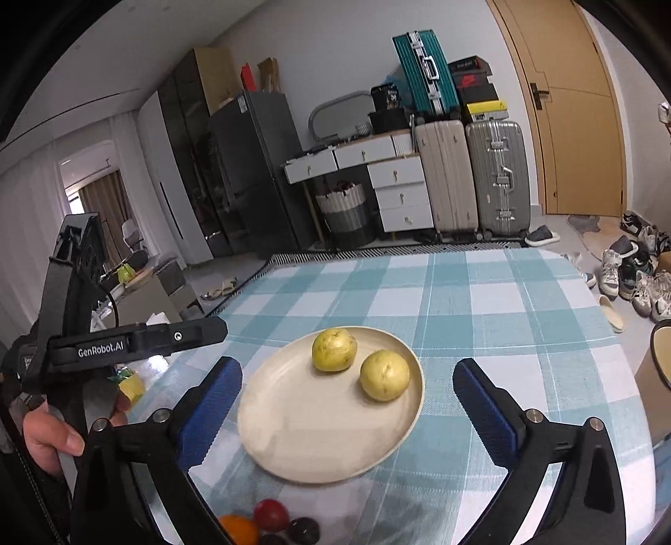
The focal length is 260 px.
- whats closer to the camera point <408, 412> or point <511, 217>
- Point <408, 412>
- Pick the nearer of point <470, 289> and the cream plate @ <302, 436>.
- The cream plate @ <302, 436>
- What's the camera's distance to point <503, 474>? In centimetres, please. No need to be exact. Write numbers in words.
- Fourteen centimetres
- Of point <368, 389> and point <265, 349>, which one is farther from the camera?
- Point <265, 349>
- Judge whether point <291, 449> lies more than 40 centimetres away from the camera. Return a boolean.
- False
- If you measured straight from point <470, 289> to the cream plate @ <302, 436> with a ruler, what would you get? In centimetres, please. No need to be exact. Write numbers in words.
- Thirty centimetres
